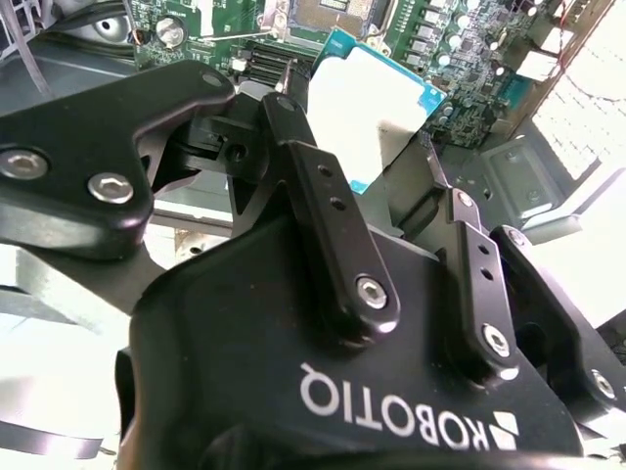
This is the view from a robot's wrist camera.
(1) What distance separates the spot at (423, 135) from the camera, in centimeters?
Solution: approx. 13.9 cm
(2) Depth reading at the spot at (486, 276), in centimeters?
Solution: approx. 8.4 cm
(3) Which object has the greater depth, the spot at (270, 168) or the spot at (36, 288)?
Solution: the spot at (270, 168)
(4) Of the spot at (581, 50) and the spot at (503, 235), which sits deeper in the scene?
Solution: the spot at (581, 50)
(5) In the actual world, the spot at (36, 288) is how far from the spot at (486, 276), in centimeters?
Solution: approx. 8.6 cm
